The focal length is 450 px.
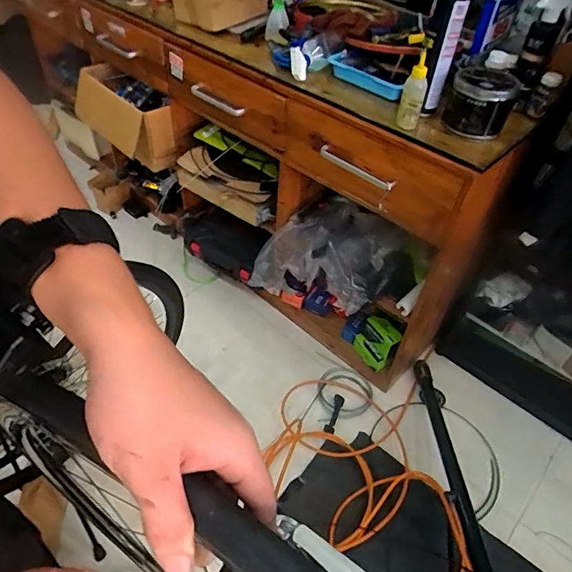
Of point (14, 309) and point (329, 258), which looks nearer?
point (14, 309)

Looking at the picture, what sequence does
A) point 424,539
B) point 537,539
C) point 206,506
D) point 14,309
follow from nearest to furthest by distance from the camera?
point 206,506, point 14,309, point 424,539, point 537,539

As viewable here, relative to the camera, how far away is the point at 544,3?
120.3 cm

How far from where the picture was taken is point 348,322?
1.52m

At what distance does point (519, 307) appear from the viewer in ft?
4.61

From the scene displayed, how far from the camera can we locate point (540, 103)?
1.05 meters

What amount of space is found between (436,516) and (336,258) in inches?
27.53

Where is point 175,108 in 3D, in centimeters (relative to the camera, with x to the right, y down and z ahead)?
(-36.8, -59.0, 150.8)

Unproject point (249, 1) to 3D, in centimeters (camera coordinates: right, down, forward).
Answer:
(-10.4, -81.3, 129.7)

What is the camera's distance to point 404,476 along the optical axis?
1.21 metres

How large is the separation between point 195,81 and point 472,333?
1149 millimetres

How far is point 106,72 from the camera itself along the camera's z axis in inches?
64.19

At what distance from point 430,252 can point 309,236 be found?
0.40 m

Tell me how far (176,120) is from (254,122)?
443 millimetres

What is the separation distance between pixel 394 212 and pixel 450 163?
0.19 metres

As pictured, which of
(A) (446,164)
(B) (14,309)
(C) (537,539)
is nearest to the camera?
(B) (14,309)

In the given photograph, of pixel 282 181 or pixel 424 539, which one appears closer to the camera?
pixel 424 539

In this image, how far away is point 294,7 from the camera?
4.464 feet

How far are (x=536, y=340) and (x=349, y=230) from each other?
0.67m

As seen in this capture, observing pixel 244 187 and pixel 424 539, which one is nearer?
pixel 424 539

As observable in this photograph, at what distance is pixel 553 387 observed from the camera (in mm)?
1388

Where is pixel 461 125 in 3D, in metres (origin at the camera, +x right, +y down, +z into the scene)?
(0.394, -0.360, 1.019)

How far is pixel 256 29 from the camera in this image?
130.0 cm
